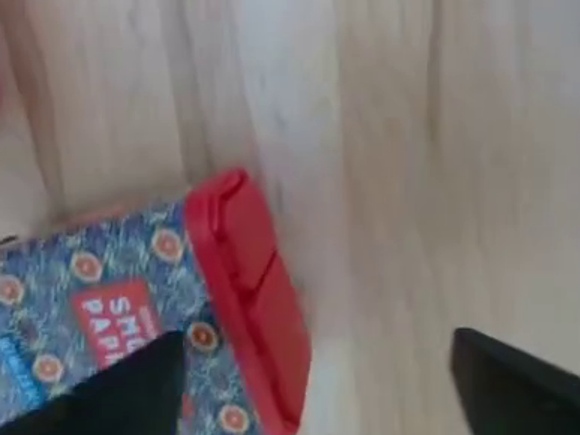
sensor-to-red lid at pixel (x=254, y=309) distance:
11 centimetres
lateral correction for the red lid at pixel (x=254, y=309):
left
